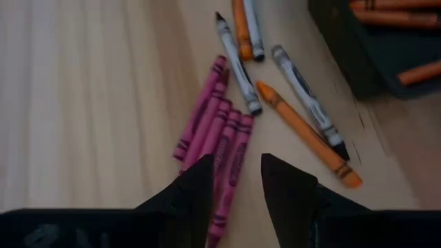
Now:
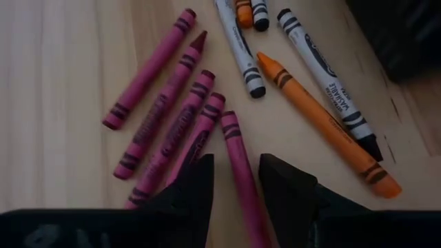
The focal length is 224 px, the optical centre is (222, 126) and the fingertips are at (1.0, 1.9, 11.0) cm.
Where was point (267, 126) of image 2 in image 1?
[264, 136]
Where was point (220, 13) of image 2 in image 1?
[227, 51]
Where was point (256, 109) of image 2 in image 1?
[256, 124]
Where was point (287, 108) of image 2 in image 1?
[280, 122]
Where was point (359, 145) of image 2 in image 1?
[332, 149]
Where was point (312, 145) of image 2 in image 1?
[299, 150]
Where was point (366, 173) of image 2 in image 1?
[337, 170]
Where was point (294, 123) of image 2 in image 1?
[285, 134]
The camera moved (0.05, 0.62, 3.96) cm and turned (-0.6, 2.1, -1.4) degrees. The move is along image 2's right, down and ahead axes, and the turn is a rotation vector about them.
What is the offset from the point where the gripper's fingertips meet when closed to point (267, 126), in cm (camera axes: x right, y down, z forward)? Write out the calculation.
Match in image 1: (264, 136)
Lens distortion: small, but the shift is too small to rely on once the turn is undone
Estimated depth: about 11.3 cm
Right of the camera = (x - centre x) * depth / focal length = (267 - 222) * 11.3 / 224 = 2.3 cm
Down from the camera = (y - centre y) * depth / focal length = (126 - 126) * 11.3 / 224 = 0.0 cm
Offset = (right, down, depth) - fingertips = (2.3, 0.0, 11.3) - (1.0, 1.9, 11.0) = (1.3, -1.9, 0.3) cm
Between the fingers? maybe
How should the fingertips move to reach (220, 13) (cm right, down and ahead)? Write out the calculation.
Match in image 1: (227, 51)
Lens distortion: small
With the camera's turn undone = (227, 51) rotated by (0.6, -2.1, 1.4) degrees = (221, 48)
Shift in y = 48 - 13 = 35 px
Pixels from centre = 48 - 126 = -78 px
Depth = (focal length * move down - pixels from centre * move ahead) / shift = (224 * 0.62 - (-78) * 3.96) / 35 = (138.88 - (-308.88)) / 35 = 447.76 / 35 = 12.8 cm
Right of the camera = (x - centre x) * depth / focal length = (220 - 222) * 12.8 / 224 = -0.1 cm
Down from the camera = (y - centre y) * depth / focal length = (13 - 126) * 12.8 / 224 = -6.5 cm
Offset = (right, down, depth) - fingertips = (-0.1, -6.5, 12.8) - (1.0, 1.9, 11.0) = (-1.1, -8.4, 1.8) cm
Between the fingers? no
